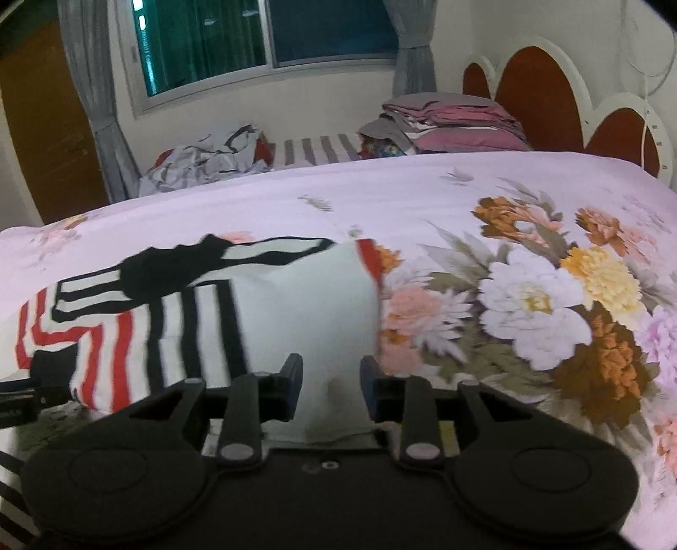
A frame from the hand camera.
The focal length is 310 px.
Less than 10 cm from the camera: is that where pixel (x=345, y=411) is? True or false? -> False.
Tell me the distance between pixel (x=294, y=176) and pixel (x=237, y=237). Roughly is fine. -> 18 cm.
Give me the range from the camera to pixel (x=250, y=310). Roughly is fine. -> 27 cm.
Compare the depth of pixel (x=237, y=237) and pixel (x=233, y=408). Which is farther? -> Pixel (x=237, y=237).
